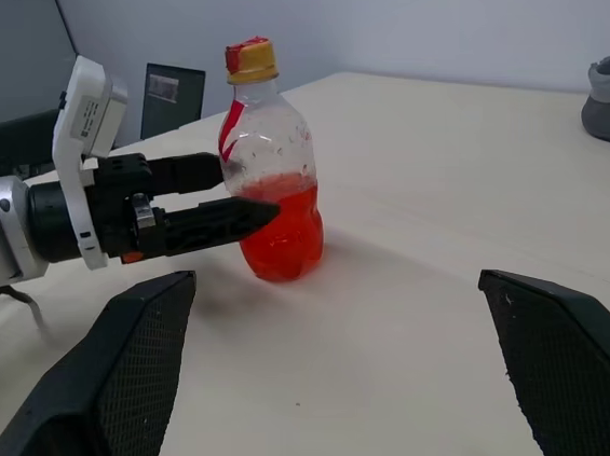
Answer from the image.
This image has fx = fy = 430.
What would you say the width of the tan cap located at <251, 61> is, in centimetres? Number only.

3.0

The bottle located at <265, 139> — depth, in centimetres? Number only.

27.5

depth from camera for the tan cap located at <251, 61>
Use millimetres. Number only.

259

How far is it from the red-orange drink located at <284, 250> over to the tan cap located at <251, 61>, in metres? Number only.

0.132

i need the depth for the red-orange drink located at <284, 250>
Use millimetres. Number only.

317

